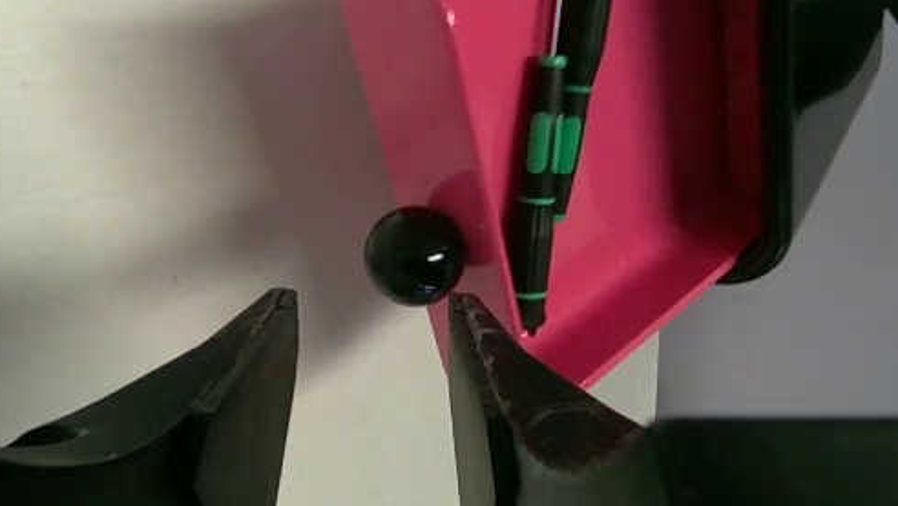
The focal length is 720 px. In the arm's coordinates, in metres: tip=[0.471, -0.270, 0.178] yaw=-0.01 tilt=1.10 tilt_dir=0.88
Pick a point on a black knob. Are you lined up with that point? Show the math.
Black knob: at (417, 254)
Where the gripper would land if lowered vertically: (38, 238)
Offset right in the image ≈ 0.055 m
Offset up in the image ≈ 0.001 m
Image right, in the arm's axes = (cos(yaw), sin(yaw)) = (cos(-0.01), sin(-0.01)) = (1.000, -0.010)
Image up, in the arm's axes = (-sin(yaw), cos(yaw)) = (0.010, 1.000)
Move = offset right × image right + offset up × image up = 0.055 × (1.000, -0.010) + 0.001 × (0.010, 1.000) = (0.055, 0.000) m
Goal = tip + move = (0.471, -0.270) + (0.055, 0.000) = (0.526, -0.270) m
Distance to move = √(0.055² + 0.000²) = 0.055 m
Lined up (within 0.02 m)? 0.055 ≥ 0.02, so no
